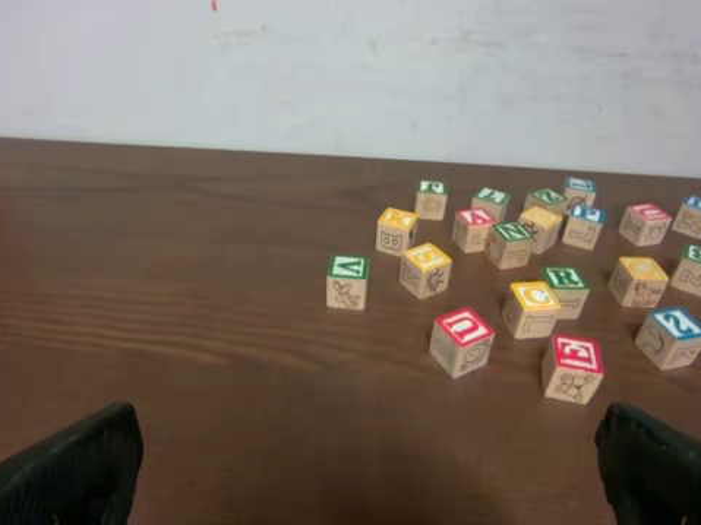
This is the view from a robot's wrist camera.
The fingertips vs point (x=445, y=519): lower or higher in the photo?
Higher.
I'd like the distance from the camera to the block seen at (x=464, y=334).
Approximately 31.3 cm.
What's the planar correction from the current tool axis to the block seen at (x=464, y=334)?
Right: 6.6 cm, down: 10.8 cm.
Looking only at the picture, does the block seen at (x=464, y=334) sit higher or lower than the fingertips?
Higher.
